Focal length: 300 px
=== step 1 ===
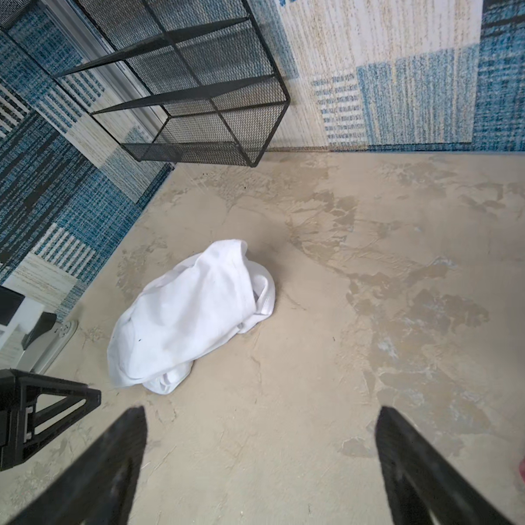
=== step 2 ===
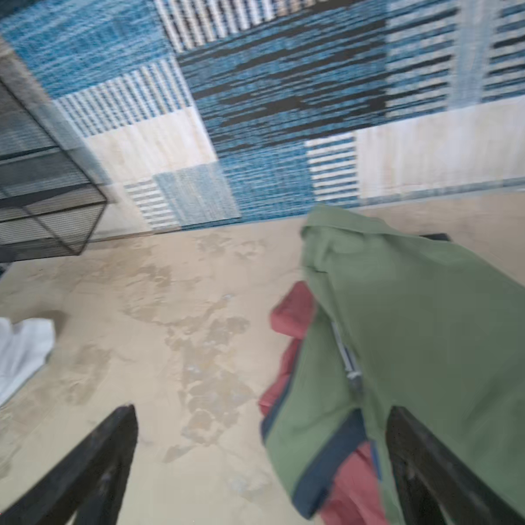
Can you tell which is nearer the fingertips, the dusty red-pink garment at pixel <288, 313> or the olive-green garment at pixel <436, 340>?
The olive-green garment.
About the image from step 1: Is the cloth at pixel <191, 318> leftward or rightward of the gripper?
Hmm, left.
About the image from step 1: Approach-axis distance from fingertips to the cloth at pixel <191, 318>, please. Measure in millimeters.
About 244 mm.
